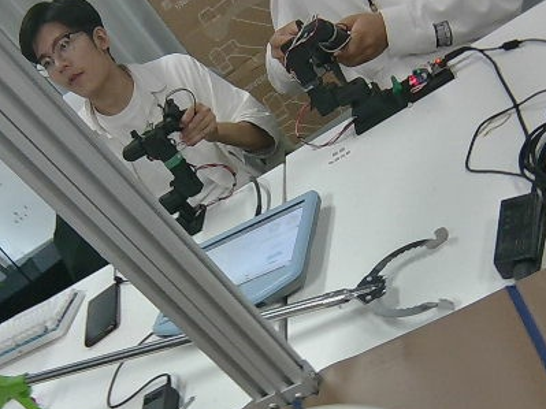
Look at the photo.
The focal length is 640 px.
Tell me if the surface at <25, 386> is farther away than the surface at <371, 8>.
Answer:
No.
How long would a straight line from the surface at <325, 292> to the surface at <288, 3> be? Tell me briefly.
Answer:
847 millimeters
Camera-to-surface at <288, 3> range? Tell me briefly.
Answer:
It's 1499 millimeters away.
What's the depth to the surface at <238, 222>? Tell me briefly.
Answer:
Maybe 1199 millimeters.
